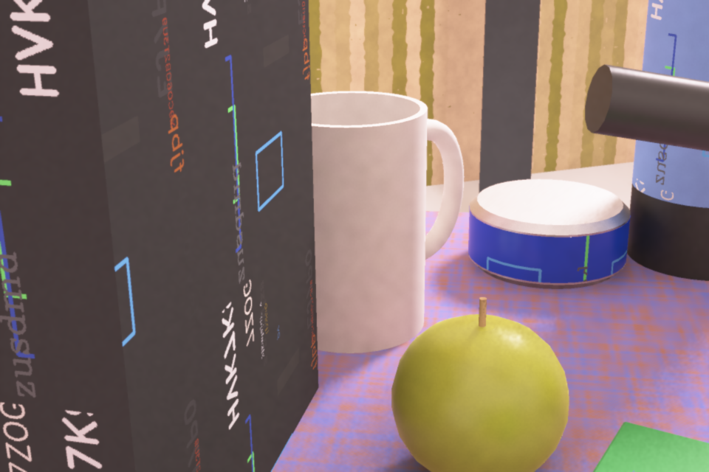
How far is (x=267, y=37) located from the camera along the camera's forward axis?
32.1 centimetres

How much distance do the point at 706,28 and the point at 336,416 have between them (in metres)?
0.259

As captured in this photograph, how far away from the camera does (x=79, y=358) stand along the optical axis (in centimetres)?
24.0

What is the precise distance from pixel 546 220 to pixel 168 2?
0.991 feet

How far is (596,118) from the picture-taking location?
0.318 meters

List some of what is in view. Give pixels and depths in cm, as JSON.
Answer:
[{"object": "can", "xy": [548, 233], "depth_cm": 50.0}]

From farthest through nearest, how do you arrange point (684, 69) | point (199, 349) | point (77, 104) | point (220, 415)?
point (684, 69)
point (220, 415)
point (199, 349)
point (77, 104)

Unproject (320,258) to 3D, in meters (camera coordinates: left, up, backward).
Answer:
(0.015, -0.010, -0.436)

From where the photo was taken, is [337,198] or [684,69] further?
[684,69]

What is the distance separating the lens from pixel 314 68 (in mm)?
3238

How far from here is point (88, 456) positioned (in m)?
0.249

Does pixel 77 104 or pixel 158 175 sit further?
pixel 158 175

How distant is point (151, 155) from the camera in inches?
9.57

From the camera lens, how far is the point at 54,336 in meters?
0.239

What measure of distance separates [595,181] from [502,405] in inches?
131.31

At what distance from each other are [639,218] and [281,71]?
27.2 cm

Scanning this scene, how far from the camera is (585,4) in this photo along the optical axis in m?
3.483

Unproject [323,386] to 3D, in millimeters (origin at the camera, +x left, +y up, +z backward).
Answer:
(13, -63, -421)
